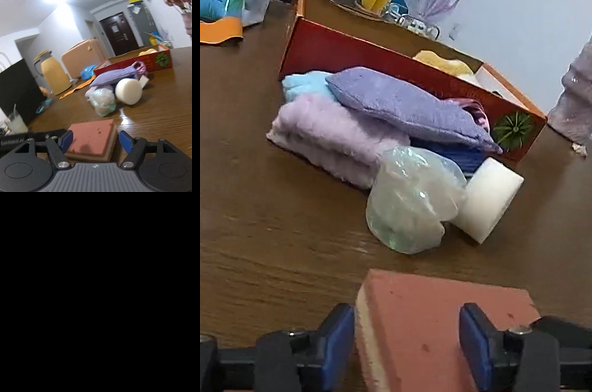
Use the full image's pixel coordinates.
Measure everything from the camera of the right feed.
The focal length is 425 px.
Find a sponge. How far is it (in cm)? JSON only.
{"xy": [440, 342], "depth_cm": 16.5}
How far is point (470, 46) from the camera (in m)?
1.86
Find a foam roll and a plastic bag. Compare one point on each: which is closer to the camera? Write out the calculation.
Foam roll: at (491, 197), depth ≈ 29.0 cm
Plastic bag: at (412, 199), depth ≈ 25.1 cm
Depths: 25.1 < 29.0
Closer to the camera: plastic bag
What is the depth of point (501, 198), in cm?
29.1
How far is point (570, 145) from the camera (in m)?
0.82
